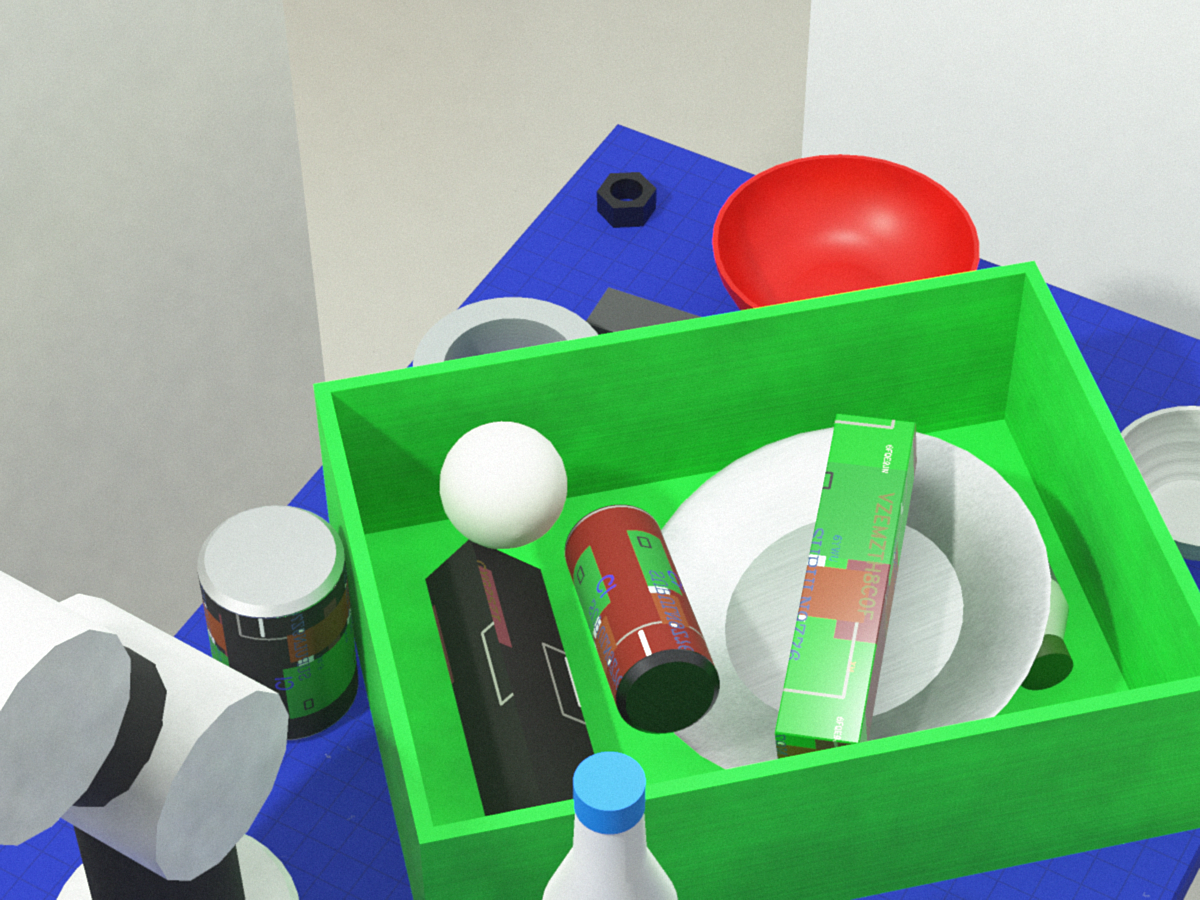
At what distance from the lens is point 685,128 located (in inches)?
122.26

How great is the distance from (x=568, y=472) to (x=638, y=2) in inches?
70.22

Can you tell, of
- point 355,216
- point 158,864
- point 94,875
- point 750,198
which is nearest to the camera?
point 158,864

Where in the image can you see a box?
[848,587]

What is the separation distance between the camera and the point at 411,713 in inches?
57.88

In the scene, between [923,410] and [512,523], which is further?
[923,410]

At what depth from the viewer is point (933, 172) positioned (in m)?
2.12

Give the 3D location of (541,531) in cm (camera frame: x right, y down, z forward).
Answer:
(-3.0, 4.2, 145.2)

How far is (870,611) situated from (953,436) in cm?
22.9

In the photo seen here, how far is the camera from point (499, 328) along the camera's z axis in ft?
5.29

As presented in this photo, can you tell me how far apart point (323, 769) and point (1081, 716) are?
39.4cm

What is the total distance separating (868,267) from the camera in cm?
169.7

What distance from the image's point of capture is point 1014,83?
2.02 metres

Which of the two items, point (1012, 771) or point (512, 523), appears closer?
point (1012, 771)

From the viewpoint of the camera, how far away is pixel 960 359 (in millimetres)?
1565

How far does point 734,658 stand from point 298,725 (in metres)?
0.23

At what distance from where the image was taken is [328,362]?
2861 millimetres

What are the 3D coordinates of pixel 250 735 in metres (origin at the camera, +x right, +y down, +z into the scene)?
(-0.153, 0.125, 1.222)
